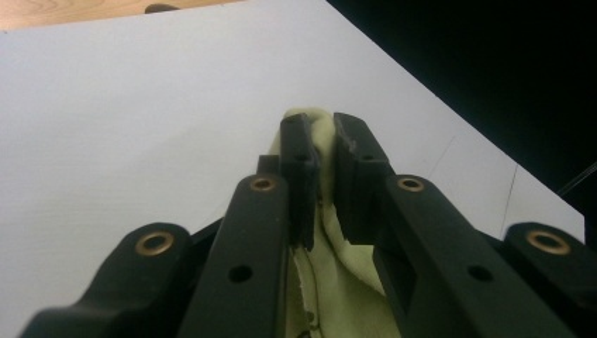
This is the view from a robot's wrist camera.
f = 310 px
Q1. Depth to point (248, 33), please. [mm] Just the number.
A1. 337

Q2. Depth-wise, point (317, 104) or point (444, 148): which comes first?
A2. point (317, 104)

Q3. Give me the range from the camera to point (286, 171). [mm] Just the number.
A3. 87

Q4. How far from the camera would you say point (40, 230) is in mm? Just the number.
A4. 155

